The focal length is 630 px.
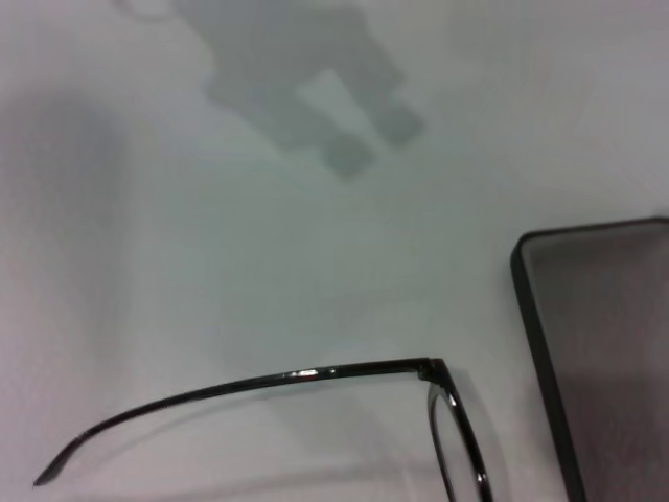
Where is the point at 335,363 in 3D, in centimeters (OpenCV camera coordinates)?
(-0.3, 4.4, 25.2)

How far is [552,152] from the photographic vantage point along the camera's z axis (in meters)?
0.29

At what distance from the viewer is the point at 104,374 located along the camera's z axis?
0.25 meters

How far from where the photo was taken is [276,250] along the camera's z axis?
0.883 feet

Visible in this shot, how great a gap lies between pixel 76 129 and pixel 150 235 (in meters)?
0.07

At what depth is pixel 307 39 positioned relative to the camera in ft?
1.01

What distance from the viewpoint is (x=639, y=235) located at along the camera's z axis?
0.27m

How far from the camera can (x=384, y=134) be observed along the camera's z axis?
290 millimetres

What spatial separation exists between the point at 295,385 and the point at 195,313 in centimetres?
5.0

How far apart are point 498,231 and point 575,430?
0.09 metres

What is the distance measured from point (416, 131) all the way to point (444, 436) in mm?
135

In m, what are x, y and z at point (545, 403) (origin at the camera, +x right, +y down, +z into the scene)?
(0.079, 0.059, 0.249)

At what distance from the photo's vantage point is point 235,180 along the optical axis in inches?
11.06

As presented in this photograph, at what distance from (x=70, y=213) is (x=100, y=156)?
0.097 ft

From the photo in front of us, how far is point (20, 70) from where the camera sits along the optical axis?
300mm

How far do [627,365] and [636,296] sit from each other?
0.03 m

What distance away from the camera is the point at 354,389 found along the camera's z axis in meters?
0.25

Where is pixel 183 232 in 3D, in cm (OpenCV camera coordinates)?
(-6.8, -0.8, 27.2)
